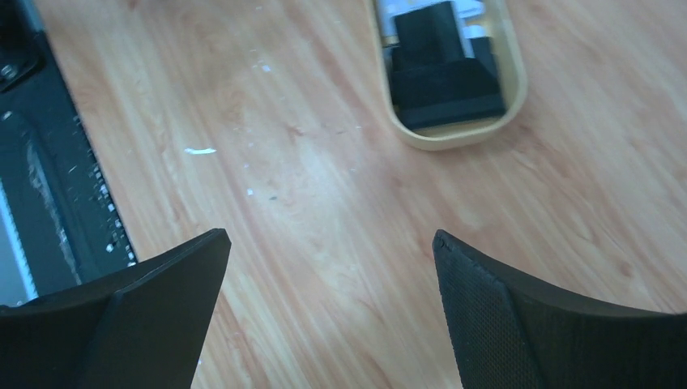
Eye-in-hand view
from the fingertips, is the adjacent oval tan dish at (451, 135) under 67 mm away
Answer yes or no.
No.
